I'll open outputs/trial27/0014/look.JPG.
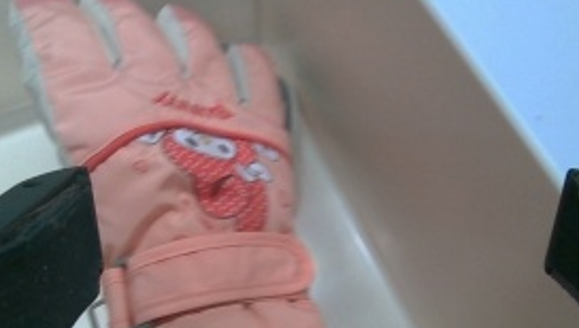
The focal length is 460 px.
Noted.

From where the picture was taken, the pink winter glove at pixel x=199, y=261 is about 13.9 centimetres away.
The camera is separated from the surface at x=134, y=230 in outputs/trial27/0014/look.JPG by 14.7 centimetres.
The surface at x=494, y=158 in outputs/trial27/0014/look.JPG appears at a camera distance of 14.4 centimetres.
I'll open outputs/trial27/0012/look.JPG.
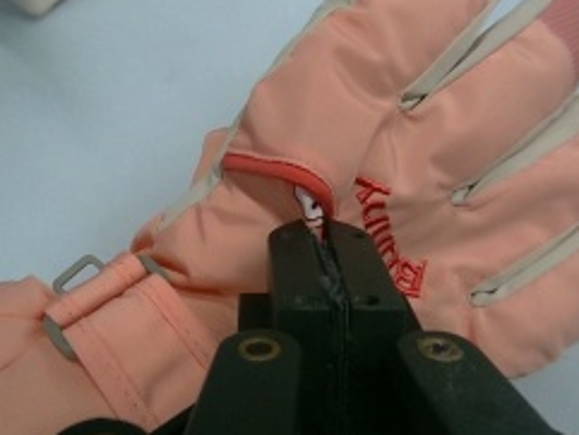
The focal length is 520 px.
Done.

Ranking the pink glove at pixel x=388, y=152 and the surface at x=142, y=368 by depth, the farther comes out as the pink glove at pixel x=388, y=152.
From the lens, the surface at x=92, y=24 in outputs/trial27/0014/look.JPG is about 19.0 centimetres away.
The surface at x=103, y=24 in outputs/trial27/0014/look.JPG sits 19.0 centimetres from the camera.
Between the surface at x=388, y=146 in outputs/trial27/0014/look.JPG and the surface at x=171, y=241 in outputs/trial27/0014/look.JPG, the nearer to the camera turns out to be the surface at x=171, y=241 in outputs/trial27/0014/look.JPG.
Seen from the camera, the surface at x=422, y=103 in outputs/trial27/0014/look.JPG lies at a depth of 16.9 centimetres.
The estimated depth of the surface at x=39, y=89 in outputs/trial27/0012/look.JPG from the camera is 25.3 centimetres.
